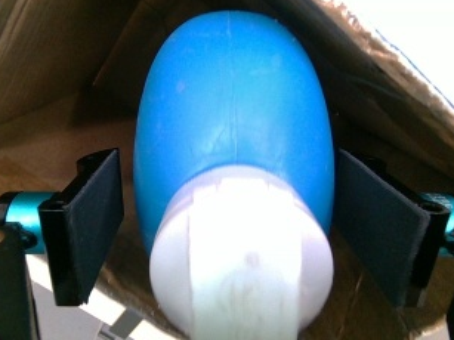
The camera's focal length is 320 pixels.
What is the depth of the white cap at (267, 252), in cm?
4.7
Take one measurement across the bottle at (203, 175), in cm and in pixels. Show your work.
True size ≈ 4.3 cm
Endpoints: (133, 175), (333, 175)
Apparent size = 333 − 133 = 200 px
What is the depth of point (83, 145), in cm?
14.9
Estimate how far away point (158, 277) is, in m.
0.05
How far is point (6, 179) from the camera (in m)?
0.10
